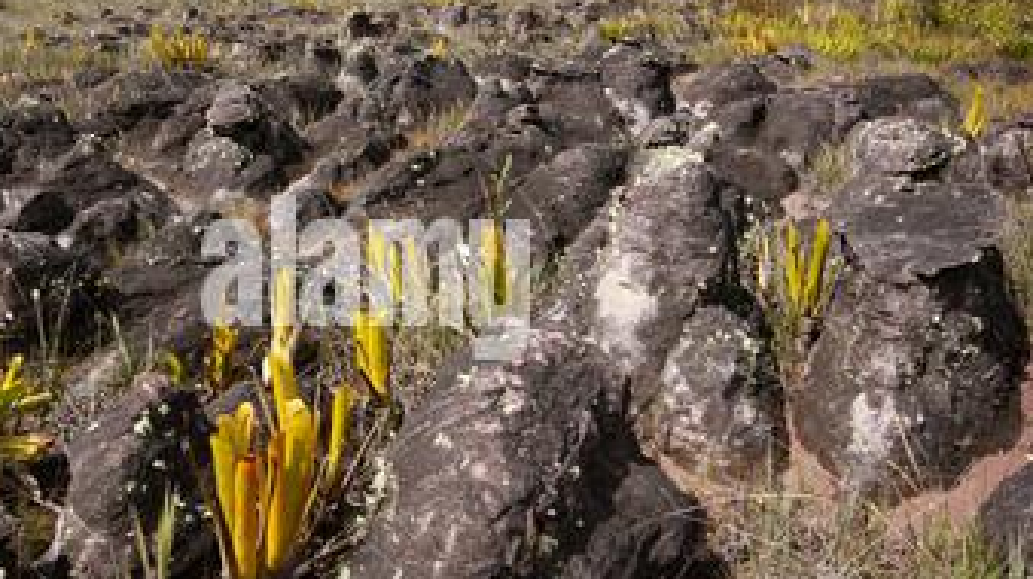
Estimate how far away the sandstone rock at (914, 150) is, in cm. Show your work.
Opposite edges: (847, 141), (965, 149)
Real size ~ 34.6 cm
Size in pixels = sqrt((965 - 847)**2 + (149 - 141)**2) = 118 px
Focal length ~ 1050 px
Depth = focal length * real size / size in pixels = 1050 * 34.6 / 118 = 307.9 cm
